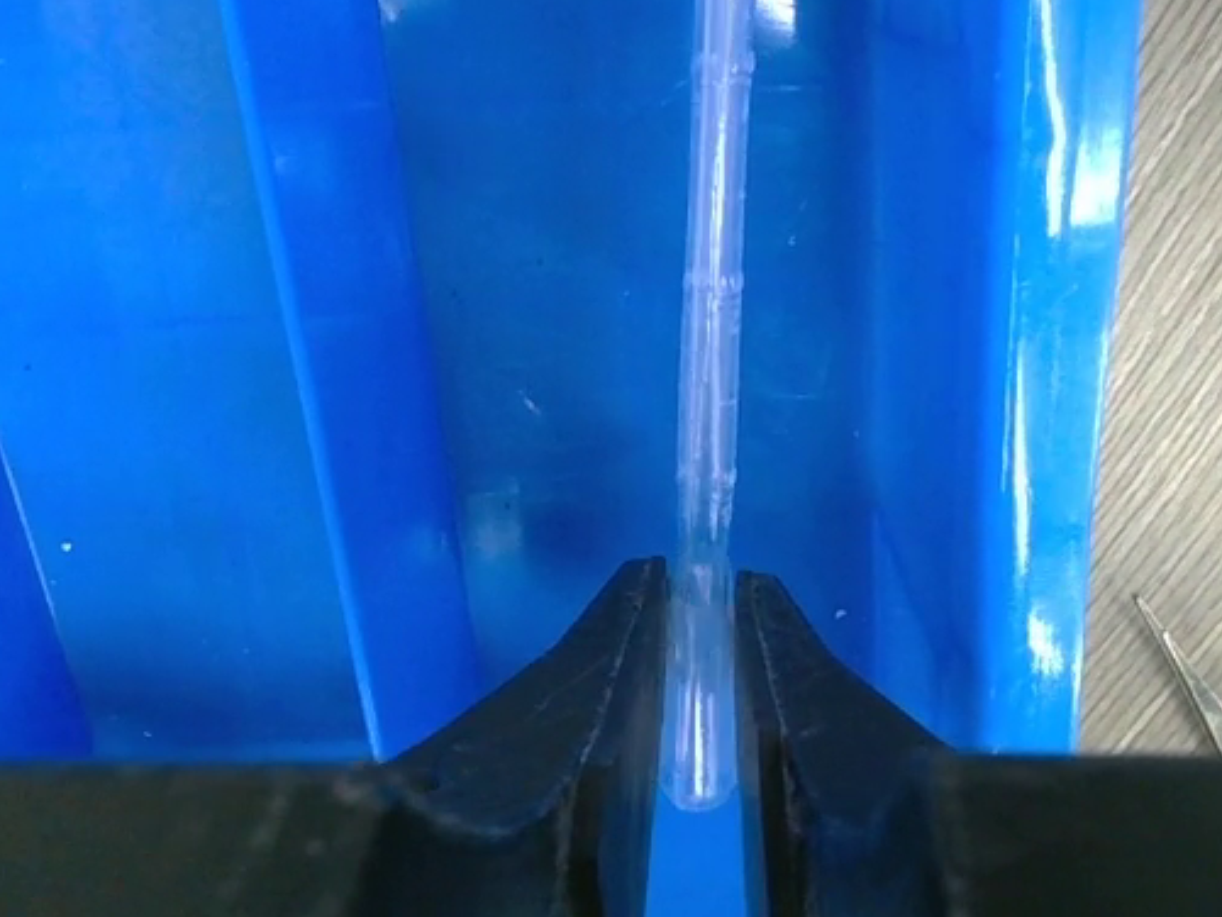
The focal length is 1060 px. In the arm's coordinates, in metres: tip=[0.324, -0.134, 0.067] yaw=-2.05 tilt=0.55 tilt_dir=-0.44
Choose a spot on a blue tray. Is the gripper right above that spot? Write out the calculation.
Blue tray: at (286, 249)
Going straight down, the gripper lands at: (696, 569)
Offset right in the picture ≈ -0.049 m
Offset up in the picture ≈ 0.049 m
Picture right, in the arm's axes = (cos(yaw), sin(yaw)) = (cos(-2.05), sin(-2.05)) = (-0.461, -0.887)
Picture up, in the arm's axes = (-sin(yaw), cos(yaw)) = (0.887, -0.461)
Move = offset right × picture right + offset up × picture up = -0.049 × (-0.461, -0.887) + 0.049 × (0.887, -0.461) = (0.066, 0.021) m
New position = tip + move = (0.324, -0.134) + (0.066, 0.021) = (0.390, -0.113) m
Distance to move = √(0.066² + 0.021²) = 0.069 m
Lined up (within 0.02 m)? 0.069 ≥ 0.02, so no
